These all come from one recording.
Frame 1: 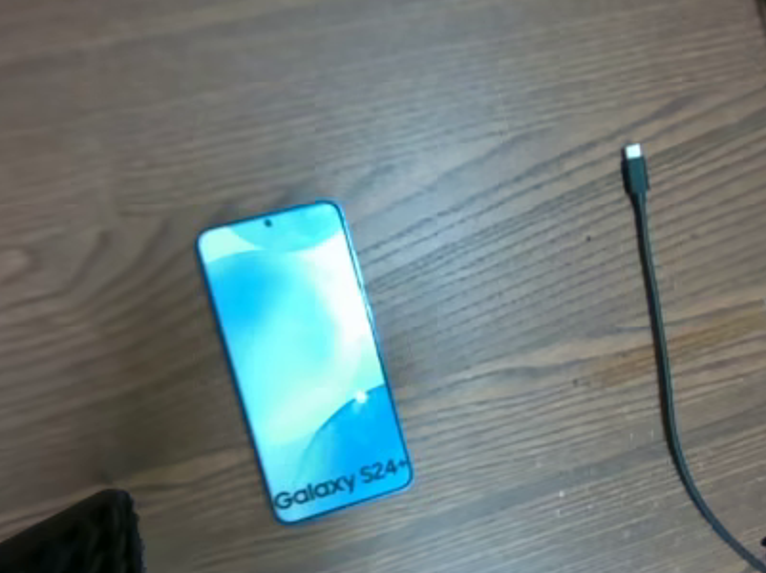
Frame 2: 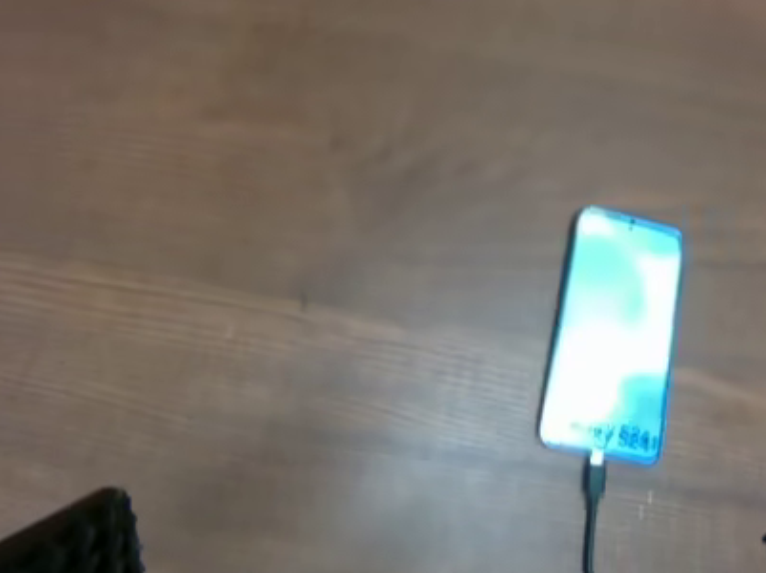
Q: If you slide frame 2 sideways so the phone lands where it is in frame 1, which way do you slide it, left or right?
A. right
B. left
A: B. left
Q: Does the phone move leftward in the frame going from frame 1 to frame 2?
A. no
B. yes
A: A. no
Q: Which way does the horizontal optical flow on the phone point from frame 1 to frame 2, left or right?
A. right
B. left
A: A. right
